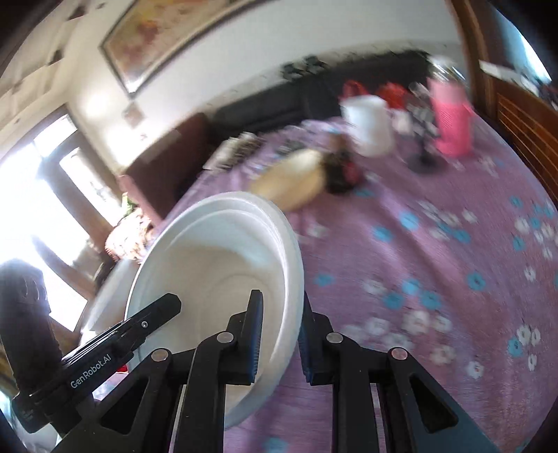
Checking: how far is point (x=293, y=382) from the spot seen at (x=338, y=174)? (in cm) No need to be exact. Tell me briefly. ~28 cm
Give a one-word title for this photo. Grasping
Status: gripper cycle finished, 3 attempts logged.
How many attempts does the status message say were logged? The status message says 3 attempts were logged.
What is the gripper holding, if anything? A white cup or bowl
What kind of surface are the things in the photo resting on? They are on a table with a purple cloth that has a blue and white floral pattern.
